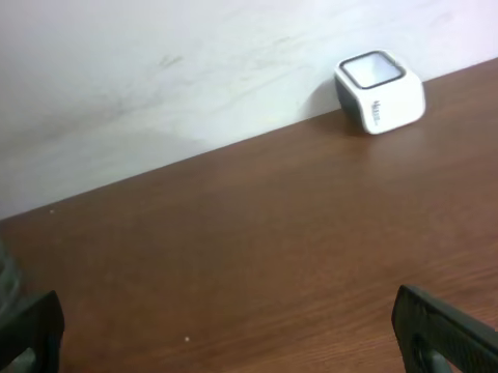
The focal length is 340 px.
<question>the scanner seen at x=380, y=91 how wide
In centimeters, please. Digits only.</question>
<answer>11.6</answer>
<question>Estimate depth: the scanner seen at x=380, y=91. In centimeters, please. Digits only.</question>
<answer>47.1</answer>
